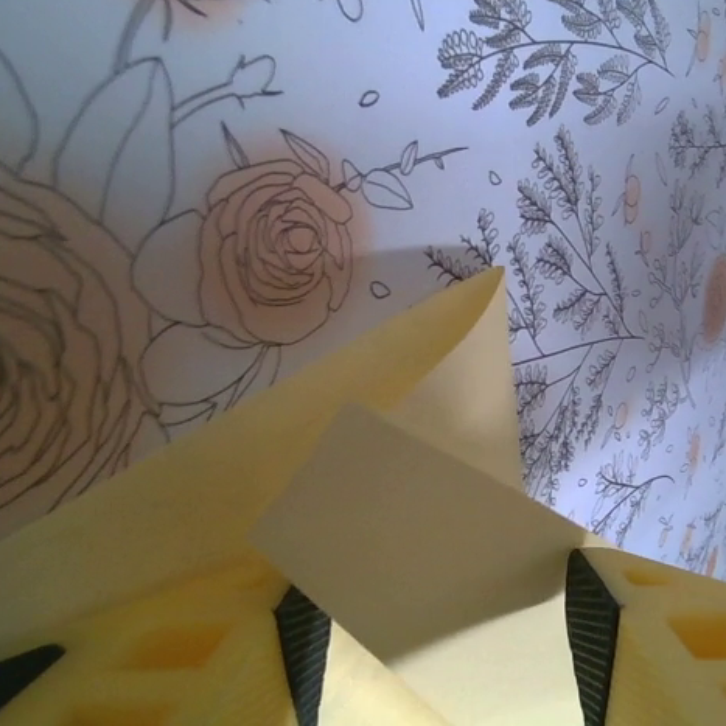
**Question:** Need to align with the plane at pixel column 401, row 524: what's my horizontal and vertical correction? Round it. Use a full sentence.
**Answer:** Move 0.01 metres left and 0.02 metres up to align with the plane at pixel column 401, row 524.

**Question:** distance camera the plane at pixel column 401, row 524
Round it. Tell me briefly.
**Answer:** Looks like 0.08 metres.

